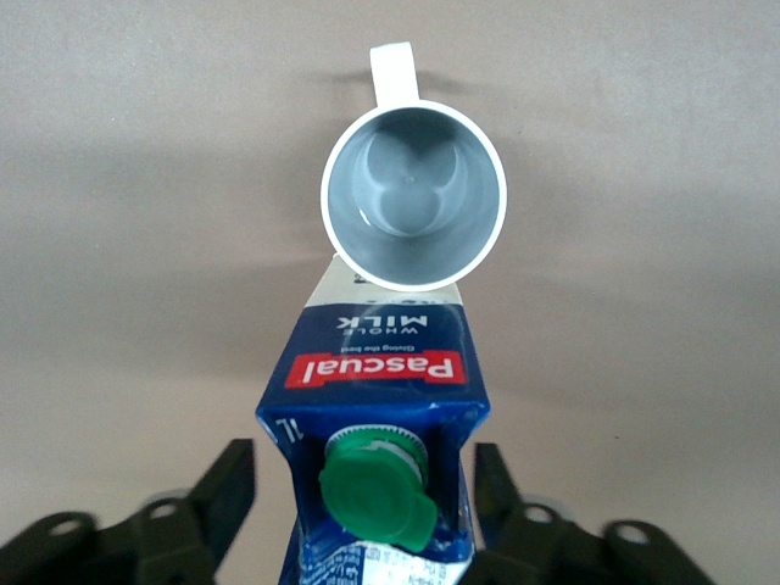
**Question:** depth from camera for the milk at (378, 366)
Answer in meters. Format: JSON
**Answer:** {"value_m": 0.153}

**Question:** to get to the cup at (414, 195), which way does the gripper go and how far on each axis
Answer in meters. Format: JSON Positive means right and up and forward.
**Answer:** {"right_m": 0.023, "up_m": 0.114, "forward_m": 0.144}

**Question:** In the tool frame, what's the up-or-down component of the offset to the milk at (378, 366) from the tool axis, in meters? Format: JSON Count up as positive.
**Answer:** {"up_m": 0.041}

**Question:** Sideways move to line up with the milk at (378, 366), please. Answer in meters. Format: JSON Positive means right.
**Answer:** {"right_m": 0.005}

